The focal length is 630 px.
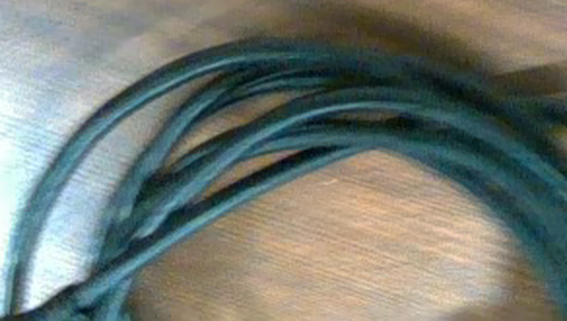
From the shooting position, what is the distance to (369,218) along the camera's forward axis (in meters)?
0.162

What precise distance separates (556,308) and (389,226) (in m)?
0.048

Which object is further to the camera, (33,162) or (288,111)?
(33,162)

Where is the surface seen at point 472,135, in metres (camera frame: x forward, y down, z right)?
(0.137, -0.006, 0.042)

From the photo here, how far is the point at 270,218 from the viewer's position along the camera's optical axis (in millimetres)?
168

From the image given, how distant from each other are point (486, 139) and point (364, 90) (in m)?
0.029

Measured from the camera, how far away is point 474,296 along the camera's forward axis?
0.526ft

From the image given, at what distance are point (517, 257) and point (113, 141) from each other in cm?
11.0

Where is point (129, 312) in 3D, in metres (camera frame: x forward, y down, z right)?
(0.182, 0.042, -0.043)

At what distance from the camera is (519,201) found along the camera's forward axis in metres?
0.139

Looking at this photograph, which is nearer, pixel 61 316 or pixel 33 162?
pixel 61 316

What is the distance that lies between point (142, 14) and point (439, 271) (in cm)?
10.0

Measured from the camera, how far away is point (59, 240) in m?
0.184

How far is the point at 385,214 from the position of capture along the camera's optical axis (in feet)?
0.528

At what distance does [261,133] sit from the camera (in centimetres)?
14.5

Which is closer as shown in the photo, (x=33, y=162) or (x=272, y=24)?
(x=272, y=24)

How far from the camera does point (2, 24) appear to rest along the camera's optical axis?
17.3 centimetres

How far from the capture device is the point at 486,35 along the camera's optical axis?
145mm

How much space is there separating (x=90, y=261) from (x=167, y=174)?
4.3cm

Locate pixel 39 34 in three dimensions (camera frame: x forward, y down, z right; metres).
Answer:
(0.171, -0.033, -0.063)

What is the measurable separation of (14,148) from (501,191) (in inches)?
5.11
